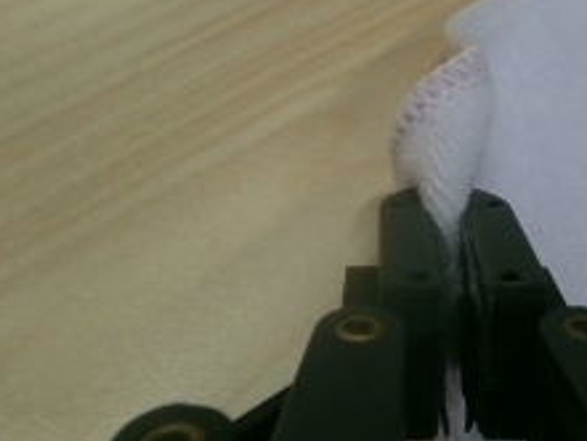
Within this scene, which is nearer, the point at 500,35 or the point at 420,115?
the point at 420,115

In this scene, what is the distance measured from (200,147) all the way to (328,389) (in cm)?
6.9

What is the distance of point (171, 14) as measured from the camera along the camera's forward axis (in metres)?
0.131

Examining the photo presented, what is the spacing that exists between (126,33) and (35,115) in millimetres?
26

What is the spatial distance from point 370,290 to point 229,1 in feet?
0.275

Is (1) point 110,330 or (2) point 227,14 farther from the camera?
(2) point 227,14

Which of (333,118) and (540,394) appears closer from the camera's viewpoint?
(540,394)

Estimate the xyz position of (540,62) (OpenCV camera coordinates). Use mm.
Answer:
(58, -37, 126)

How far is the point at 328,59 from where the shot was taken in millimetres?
130

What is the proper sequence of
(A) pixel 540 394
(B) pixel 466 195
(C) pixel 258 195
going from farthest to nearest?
(C) pixel 258 195, (B) pixel 466 195, (A) pixel 540 394

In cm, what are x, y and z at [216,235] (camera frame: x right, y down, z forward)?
(-1.4, 0.3, 11.0)

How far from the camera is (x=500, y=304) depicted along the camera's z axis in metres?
0.071

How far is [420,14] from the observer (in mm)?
139

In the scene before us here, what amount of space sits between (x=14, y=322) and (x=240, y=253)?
1.47 inches

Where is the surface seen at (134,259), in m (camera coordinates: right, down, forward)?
(-0.027, 0.007, 0.107)

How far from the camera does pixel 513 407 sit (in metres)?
0.073

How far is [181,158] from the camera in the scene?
0.116 metres

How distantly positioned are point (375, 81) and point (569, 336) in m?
0.081

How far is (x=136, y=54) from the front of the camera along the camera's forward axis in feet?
0.412

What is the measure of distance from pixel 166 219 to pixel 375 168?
40 millimetres

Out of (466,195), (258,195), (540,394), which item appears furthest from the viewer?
(258,195)

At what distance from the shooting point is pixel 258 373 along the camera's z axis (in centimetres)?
10.1

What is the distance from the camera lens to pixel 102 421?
0.096 metres
